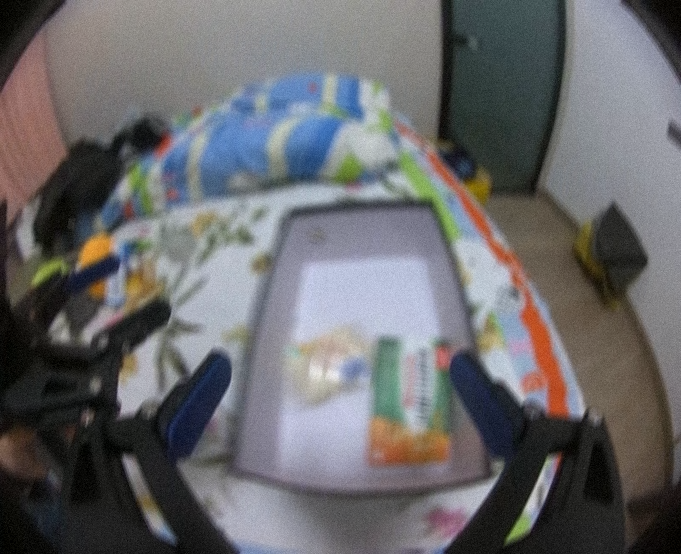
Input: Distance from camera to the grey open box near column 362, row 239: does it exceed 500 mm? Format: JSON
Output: {"result": false}
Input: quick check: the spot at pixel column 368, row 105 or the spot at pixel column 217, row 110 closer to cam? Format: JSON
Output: {"result": "spot at pixel column 217, row 110"}
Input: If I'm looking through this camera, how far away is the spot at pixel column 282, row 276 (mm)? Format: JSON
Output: {"result_mm": 325}
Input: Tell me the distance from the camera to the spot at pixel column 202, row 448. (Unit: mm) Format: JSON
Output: {"result_mm": 251}
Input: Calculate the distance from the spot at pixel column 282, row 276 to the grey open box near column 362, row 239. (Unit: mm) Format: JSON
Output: {"result_mm": 137}
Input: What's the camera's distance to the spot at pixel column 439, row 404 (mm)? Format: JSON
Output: {"result_mm": 243}
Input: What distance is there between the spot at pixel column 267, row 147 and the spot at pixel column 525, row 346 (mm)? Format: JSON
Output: {"result_mm": 626}
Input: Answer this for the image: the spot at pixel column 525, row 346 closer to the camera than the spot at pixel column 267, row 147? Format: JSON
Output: {"result": true}
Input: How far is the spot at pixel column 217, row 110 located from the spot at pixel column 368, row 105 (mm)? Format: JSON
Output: {"result_mm": 570}
